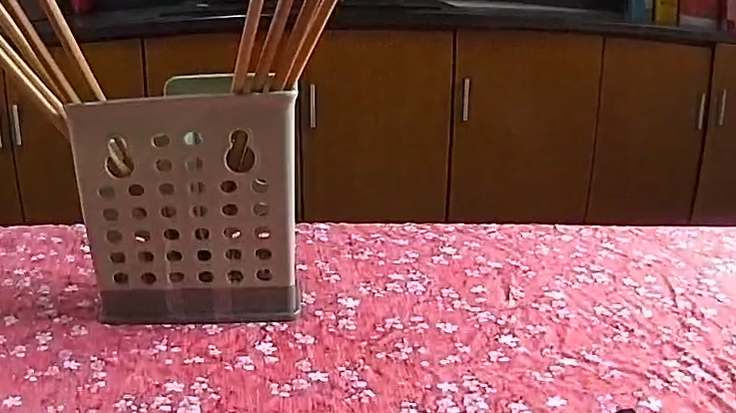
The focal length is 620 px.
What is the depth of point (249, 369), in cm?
34.1
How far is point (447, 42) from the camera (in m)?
1.458
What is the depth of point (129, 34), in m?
1.382
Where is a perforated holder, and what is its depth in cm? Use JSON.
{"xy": [188, 184], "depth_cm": 34.8}
